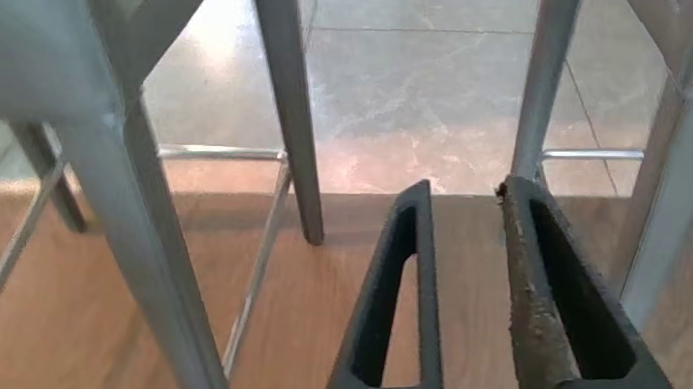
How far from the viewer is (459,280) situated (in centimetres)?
93.9

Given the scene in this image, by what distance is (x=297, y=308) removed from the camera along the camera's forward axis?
36.24 inches

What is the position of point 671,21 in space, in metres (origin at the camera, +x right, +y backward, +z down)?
(0.205, -0.375, -0.109)

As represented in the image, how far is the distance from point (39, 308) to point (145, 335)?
170 millimetres

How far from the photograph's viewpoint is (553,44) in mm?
747

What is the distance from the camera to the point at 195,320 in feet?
1.596

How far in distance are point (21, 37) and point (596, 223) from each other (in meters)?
0.908

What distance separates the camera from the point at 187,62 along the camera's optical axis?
4.710 ft

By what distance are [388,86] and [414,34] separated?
237mm

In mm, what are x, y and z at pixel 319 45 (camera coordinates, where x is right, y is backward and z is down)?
(-55, -1477, -341)

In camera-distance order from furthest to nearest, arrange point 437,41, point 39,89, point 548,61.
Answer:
point 437,41
point 548,61
point 39,89

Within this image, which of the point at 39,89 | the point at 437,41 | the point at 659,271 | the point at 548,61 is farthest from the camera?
the point at 437,41

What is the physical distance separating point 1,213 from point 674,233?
40.97 inches

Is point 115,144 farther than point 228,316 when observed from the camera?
No

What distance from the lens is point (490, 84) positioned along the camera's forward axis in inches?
52.58

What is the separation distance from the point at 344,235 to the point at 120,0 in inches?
26.79

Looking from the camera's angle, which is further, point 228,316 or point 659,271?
point 228,316

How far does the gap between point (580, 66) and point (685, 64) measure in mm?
1098

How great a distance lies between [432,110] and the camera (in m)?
1.269

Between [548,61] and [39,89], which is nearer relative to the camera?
[39,89]

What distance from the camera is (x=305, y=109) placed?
0.816 meters

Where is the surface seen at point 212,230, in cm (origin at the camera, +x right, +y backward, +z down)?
(-21.2, -104.5, 6.0)

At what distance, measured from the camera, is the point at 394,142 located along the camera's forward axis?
1.196m
